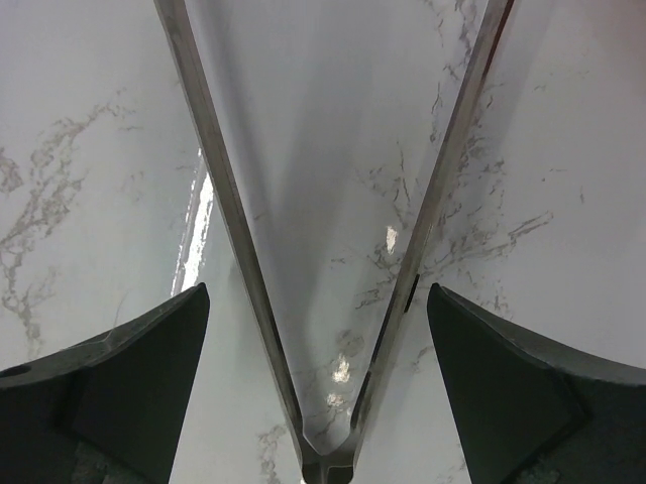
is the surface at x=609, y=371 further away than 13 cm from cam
no
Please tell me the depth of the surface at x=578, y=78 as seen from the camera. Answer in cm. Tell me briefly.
The camera is separated from the surface at x=578, y=78 by 14.6 cm.
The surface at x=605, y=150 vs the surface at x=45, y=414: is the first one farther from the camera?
yes
